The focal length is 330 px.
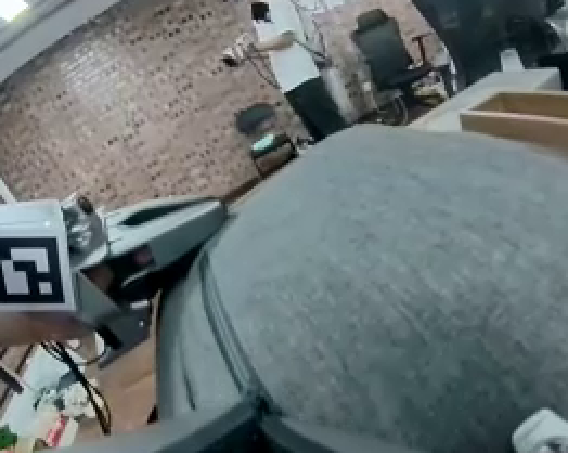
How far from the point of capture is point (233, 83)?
126.47 inches

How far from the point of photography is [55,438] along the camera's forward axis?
1274 millimetres

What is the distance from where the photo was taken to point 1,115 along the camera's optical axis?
2512 millimetres

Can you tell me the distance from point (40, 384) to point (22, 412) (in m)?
0.224

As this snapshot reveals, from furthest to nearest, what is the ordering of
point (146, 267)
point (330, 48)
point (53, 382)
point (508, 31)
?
point (330, 48), point (53, 382), point (508, 31), point (146, 267)

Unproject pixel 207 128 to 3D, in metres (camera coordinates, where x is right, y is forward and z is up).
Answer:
(-0.787, 3.275, 1.021)

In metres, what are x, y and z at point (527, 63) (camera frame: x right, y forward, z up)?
(0.877, 0.980, 0.583)

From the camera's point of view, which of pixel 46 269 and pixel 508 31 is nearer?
pixel 46 269

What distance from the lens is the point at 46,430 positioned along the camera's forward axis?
1.319 meters

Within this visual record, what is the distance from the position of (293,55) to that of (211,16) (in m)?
1.533

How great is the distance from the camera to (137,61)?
2.855 m

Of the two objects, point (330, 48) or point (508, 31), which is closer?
point (508, 31)

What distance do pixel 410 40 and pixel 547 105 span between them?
425.8 cm

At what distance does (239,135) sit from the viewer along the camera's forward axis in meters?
3.394

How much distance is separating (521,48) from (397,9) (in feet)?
10.534

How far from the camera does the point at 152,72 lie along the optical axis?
2935mm

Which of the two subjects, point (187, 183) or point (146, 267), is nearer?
point (146, 267)

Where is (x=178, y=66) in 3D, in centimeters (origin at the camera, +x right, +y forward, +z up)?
(-102.1, 299.5, 161.4)

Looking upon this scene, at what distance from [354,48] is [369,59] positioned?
0.465 meters

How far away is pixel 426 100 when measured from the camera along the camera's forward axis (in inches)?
127.16

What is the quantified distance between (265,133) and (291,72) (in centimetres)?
137.9

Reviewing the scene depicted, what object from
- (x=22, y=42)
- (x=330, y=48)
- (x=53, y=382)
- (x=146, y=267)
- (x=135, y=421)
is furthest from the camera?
(x=330, y=48)

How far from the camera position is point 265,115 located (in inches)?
128.11
